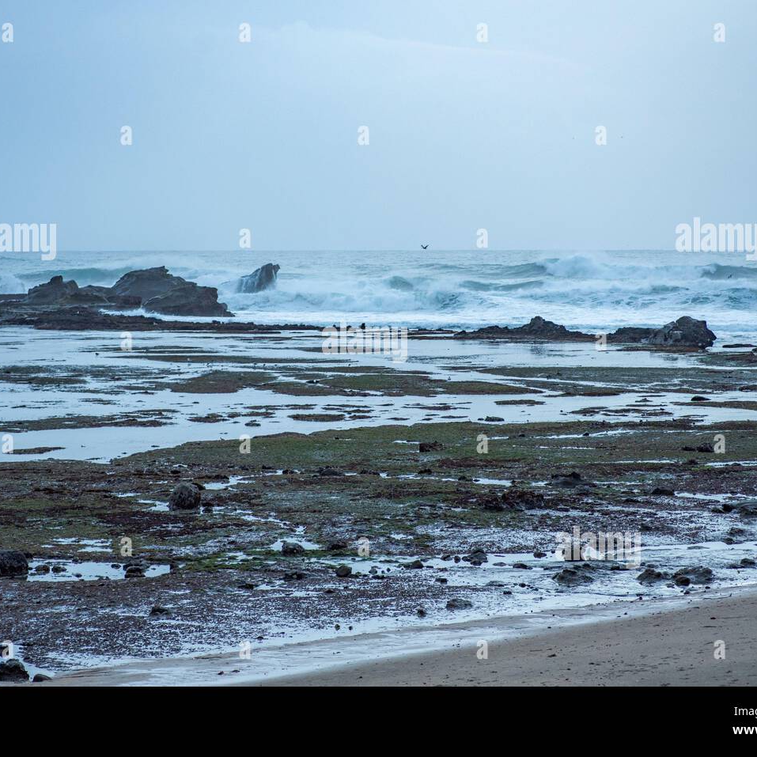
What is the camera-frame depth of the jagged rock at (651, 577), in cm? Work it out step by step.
Opposite edges: (636, 577), (669, 577)
Physical size across the line of sight: about 38.5 cm
Size in the image = 669 - 636 = 33 px
Focal length: about 1010 px
Depth = focal length * physical size / size in the image = 1010 * 38.5 / 33 = 1178.3 cm
